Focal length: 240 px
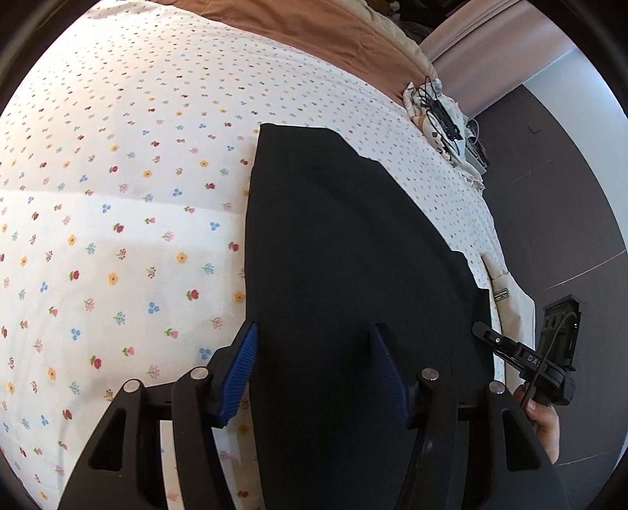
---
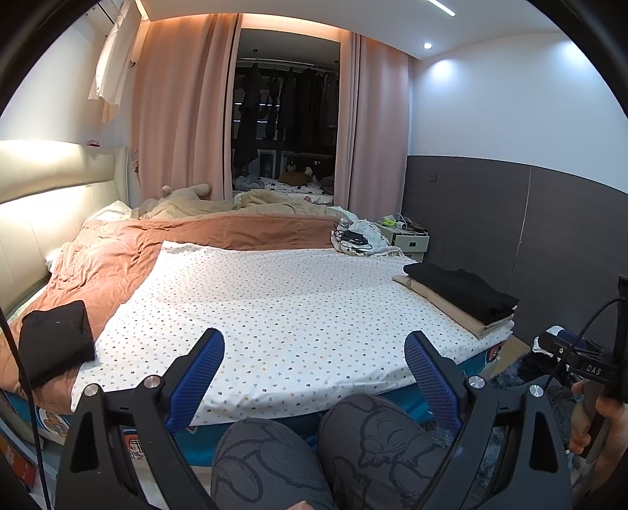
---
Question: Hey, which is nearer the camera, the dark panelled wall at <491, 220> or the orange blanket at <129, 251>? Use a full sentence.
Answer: Looking at the dark panelled wall at <491, 220> and the orange blanket at <129, 251>, the camera sits closer to the orange blanket.

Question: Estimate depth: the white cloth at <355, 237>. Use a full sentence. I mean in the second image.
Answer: The camera is separated from the white cloth at <355, 237> by 1.255 m.

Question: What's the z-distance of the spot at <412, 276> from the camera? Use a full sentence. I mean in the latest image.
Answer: The z-distance from the camera to the spot at <412, 276> is 0.839 m.

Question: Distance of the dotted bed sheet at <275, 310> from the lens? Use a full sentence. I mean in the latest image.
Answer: The distance from the camera to the dotted bed sheet at <275, 310> is 0.647 m.

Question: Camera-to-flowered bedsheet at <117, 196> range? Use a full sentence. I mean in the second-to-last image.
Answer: From where the picture was taken, the flowered bedsheet at <117, 196> is about 0.135 m away.

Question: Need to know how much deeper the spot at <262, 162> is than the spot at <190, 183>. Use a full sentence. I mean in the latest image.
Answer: The spot at <262, 162> sits deeper in the scene than the spot at <190, 183>, by 0.836 m.

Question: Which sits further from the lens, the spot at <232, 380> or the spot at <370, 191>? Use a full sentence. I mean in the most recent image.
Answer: Of the spot at <370, 191> and the spot at <232, 380>, the more distant from the viewpoint is the spot at <370, 191>.

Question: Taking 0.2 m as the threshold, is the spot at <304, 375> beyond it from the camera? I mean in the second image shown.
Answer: Yes.

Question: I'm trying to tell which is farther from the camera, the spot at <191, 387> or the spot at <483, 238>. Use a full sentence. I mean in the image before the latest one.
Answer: Between the spot at <191, 387> and the spot at <483, 238>, the more distant from the lens is the spot at <483, 238>.

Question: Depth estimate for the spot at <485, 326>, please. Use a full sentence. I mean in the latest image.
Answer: The estimated depth of the spot at <485, 326> from the camera is 0.541 m.

